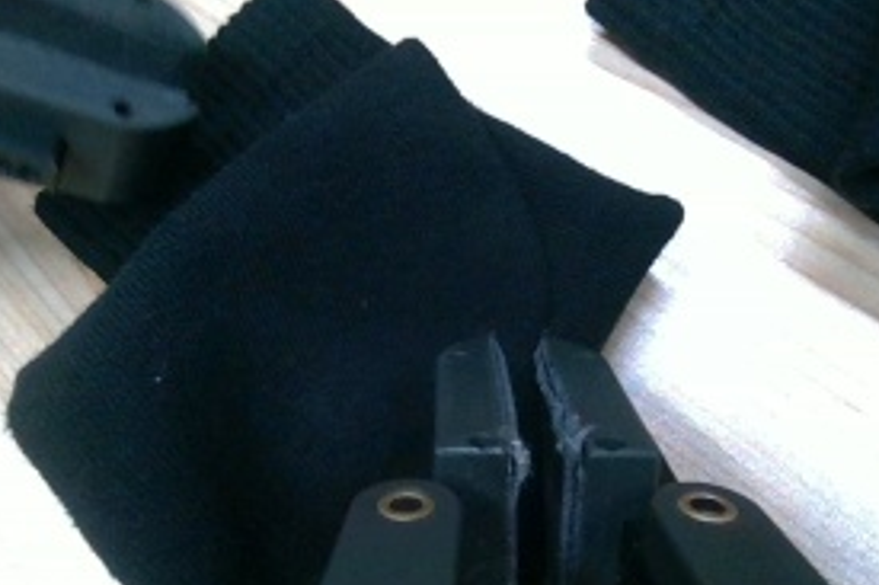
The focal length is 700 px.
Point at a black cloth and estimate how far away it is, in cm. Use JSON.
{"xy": [369, 231], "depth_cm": 11.0}
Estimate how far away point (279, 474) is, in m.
0.101
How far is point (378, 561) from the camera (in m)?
0.064
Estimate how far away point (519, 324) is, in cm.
10.2
